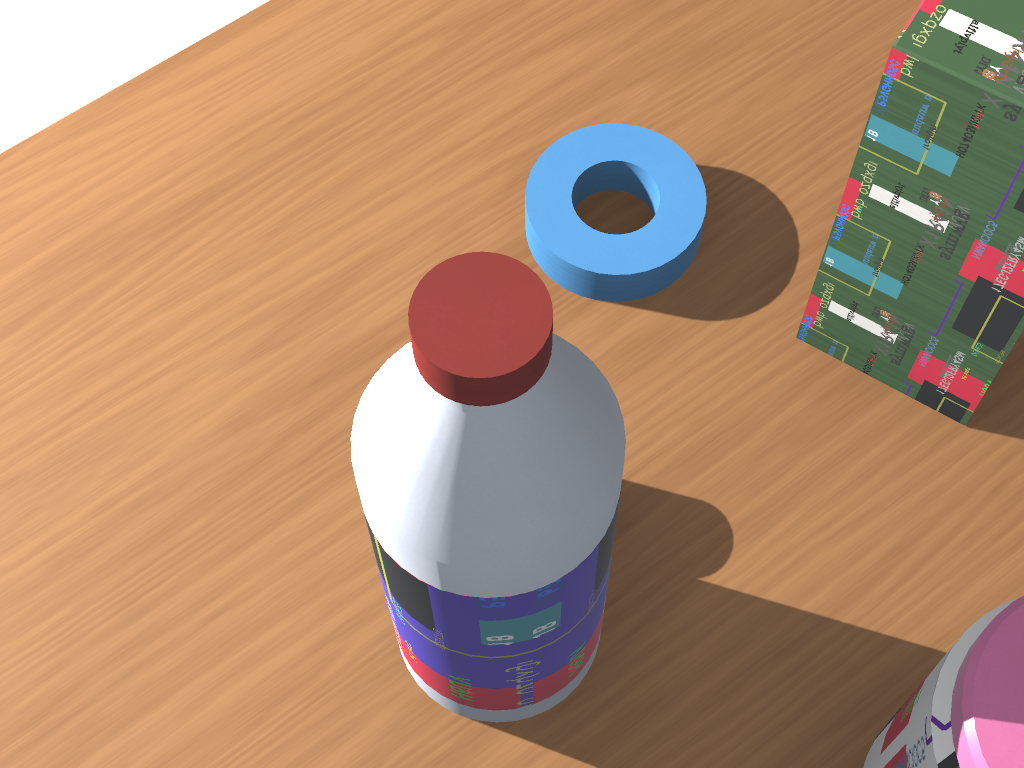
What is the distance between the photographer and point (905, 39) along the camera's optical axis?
397 mm

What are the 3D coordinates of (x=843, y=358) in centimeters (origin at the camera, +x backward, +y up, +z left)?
(-53.3, 0.9, -11.7)

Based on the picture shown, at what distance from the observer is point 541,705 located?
472 millimetres

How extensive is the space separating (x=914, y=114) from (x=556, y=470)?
15.4cm

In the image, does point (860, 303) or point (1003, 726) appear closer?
point (1003, 726)

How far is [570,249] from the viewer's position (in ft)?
1.758

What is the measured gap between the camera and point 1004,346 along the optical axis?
47.4 centimetres

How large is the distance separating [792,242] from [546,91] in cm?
11.4

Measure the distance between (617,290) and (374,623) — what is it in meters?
0.147

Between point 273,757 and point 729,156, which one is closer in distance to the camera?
point 273,757

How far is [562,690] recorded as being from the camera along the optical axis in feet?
1.545

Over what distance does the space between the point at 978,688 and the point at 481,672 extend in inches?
5.46

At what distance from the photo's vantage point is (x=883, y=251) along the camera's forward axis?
1.541ft

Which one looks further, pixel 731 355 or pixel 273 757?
pixel 731 355

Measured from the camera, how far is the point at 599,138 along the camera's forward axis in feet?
1.829

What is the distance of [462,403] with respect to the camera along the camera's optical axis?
12.46 inches

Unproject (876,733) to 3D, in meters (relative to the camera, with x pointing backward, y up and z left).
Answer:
(-0.476, -0.110, -0.115)
